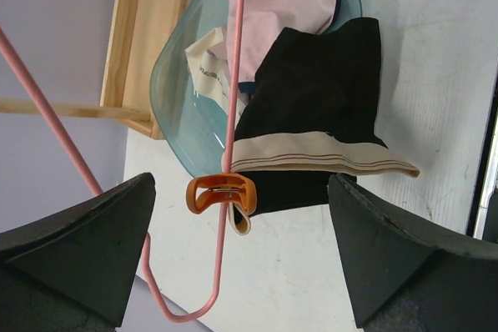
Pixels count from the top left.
From the end effector fingertips to the orange clothespin it is 2.3 cm.
